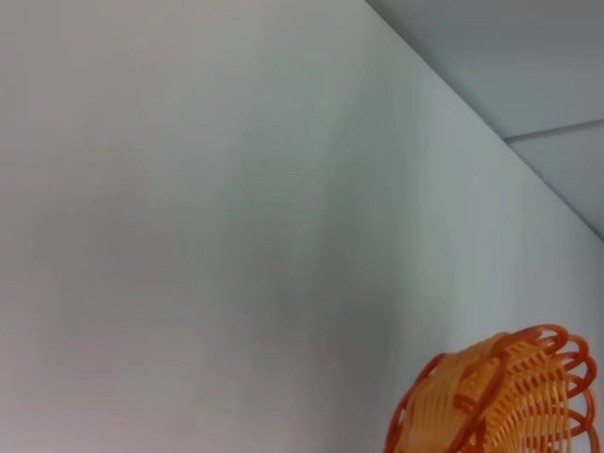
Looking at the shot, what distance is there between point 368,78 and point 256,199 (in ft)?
0.45

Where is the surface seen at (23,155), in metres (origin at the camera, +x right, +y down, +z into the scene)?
(-0.120, -0.034, 0.252)

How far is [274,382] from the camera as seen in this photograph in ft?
1.08

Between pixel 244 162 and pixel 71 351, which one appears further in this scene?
pixel 244 162

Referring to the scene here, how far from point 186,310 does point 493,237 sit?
0.34 m

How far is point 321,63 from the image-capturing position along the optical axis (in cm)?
37.3

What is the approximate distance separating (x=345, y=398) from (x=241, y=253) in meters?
0.12

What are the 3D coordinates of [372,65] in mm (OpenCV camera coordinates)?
(50, -119, 411)

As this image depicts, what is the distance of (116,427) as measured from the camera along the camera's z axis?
268 mm

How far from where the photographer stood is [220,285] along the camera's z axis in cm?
31.0

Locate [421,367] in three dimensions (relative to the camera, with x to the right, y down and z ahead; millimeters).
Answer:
(89, 100, 431)

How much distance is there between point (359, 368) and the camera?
0.38 metres

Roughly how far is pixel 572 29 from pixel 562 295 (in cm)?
33.9

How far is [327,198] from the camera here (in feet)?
1.21

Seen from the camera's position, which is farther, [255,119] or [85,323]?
[255,119]

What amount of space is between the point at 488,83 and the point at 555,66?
53 millimetres

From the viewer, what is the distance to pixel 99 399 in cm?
26.4

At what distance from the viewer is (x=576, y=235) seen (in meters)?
0.70

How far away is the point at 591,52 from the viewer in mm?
438

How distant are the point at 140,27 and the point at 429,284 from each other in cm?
27.9

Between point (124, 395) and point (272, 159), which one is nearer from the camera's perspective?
point (124, 395)
